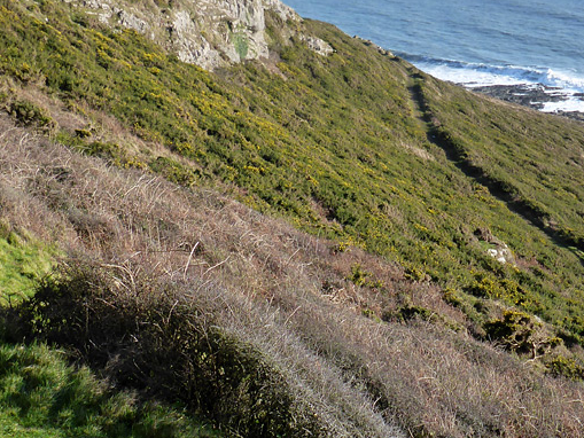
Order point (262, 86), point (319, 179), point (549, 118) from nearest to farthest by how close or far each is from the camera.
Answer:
point (319, 179) < point (262, 86) < point (549, 118)

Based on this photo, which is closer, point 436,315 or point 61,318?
point 61,318

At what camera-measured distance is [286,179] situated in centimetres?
2322

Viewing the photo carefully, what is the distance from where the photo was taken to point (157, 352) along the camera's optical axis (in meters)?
8.88

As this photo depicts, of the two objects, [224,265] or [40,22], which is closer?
[224,265]

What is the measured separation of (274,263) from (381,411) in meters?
6.21

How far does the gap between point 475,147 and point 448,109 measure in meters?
7.56

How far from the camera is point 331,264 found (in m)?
17.5

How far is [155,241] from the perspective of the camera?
1308 cm

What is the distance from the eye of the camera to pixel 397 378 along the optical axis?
10312mm

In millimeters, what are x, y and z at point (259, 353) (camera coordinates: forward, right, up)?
(8226, -336, -1594)

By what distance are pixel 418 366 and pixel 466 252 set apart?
12164mm

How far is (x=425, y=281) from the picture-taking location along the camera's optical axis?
19316 millimetres

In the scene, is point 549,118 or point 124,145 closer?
point 124,145

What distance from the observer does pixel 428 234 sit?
2380 cm

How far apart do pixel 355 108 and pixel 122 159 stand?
2132 centimetres

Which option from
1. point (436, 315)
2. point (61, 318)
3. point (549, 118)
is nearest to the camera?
point (61, 318)

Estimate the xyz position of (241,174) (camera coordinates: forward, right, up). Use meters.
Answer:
(22.27, -1.53, 1.47)

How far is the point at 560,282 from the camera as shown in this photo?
23764 mm

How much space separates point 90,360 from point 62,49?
17.8 meters

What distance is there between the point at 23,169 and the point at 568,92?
69295mm

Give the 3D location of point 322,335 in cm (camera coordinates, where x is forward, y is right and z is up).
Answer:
(1080, 54, -184)

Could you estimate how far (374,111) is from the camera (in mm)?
39154
